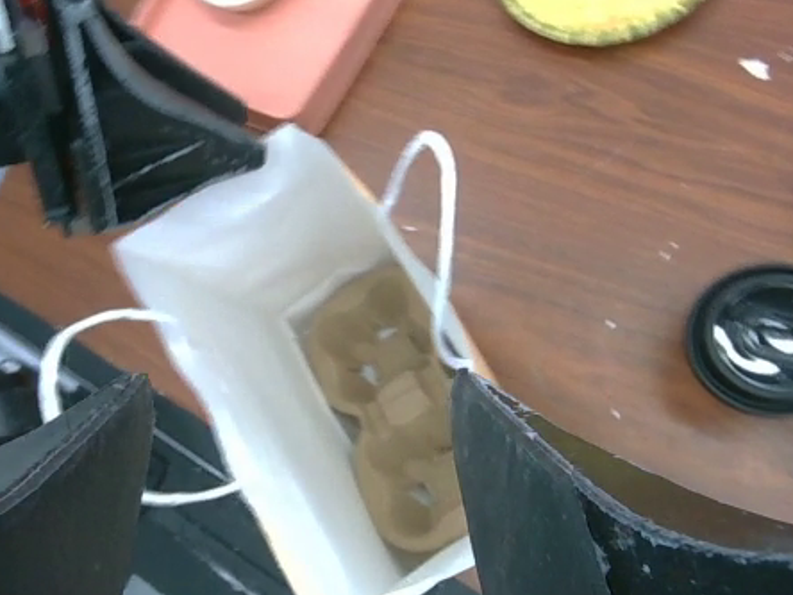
Cutting the print down the middle and keeping only the right piece, would you still have most of the black lid at (774, 329)?
[1] no
[2] yes
Answer: 2
Suppose a check flags an error unless the black lid at (774, 329) sits left of the gripper from the camera's view. Would the check pass?
[1] yes
[2] no
Answer: 2
If this image were projected onto a see-through screen, is the paper bag at (242, 258) on the right or left for viewers behind the screen?
[1] right
[2] left
Answer: 1
